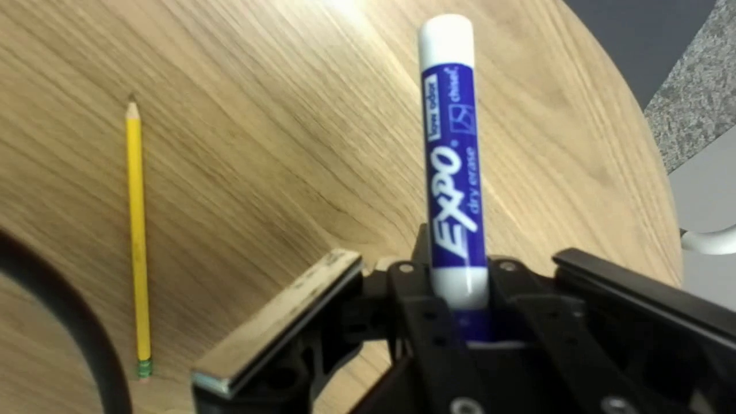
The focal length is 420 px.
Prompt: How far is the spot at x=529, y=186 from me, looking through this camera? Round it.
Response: ~32 centimeters

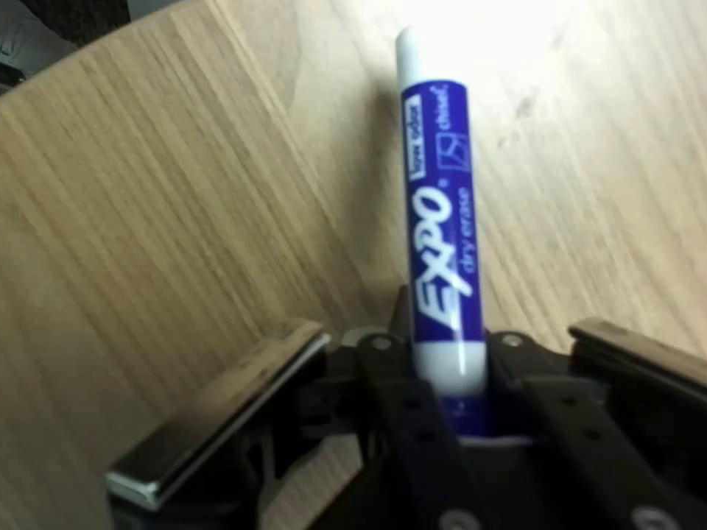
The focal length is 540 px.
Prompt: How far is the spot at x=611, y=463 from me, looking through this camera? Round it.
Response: ~8 centimeters

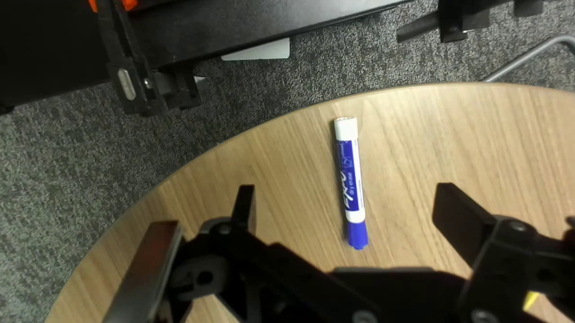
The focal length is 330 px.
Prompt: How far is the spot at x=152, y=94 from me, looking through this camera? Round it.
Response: ~24 centimeters

